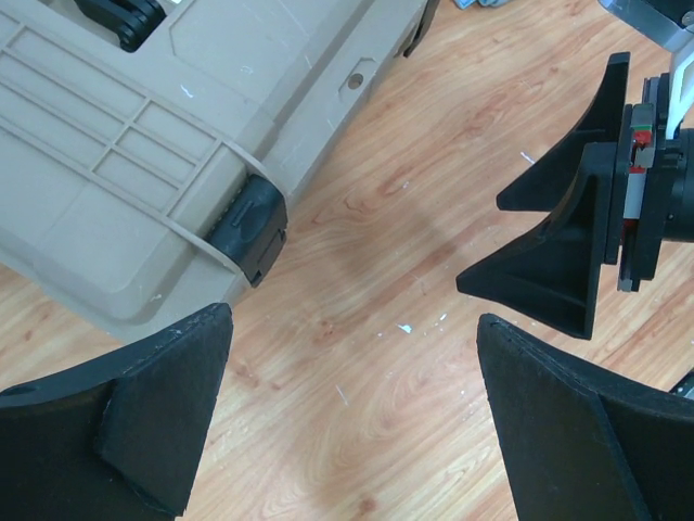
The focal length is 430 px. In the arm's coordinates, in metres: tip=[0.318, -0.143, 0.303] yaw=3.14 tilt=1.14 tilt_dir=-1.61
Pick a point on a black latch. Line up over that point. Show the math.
Black latch: at (249, 233)
Where the gripper would land: (330, 358)
Gap right in the picture ≈ -0.054 m
Gap up in the picture ≈ 0.060 m
Picture right, in the arm's axes = (cos(yaw), sin(yaw)) = (cos(3.14), sin(3.14)) = (-1.000, 0.002)
Picture up, in the arm's axes = (-sin(yaw), cos(yaw)) = (-0.002, -1.000)
Move = gap right × picture right + gap up × picture up = -0.054 × (-1.000, 0.002) + 0.060 × (-0.002, -1.000) = (0.054, -0.060) m
Goal = tip + move = (0.318, -0.143) + (0.054, -0.060) = (0.372, -0.203) m
Distance to move = √(0.054² + (-0.060)²) = 0.081 m
Lined up to begin with (within 0.02 m)? 0.081 ≥ 0.02, so no
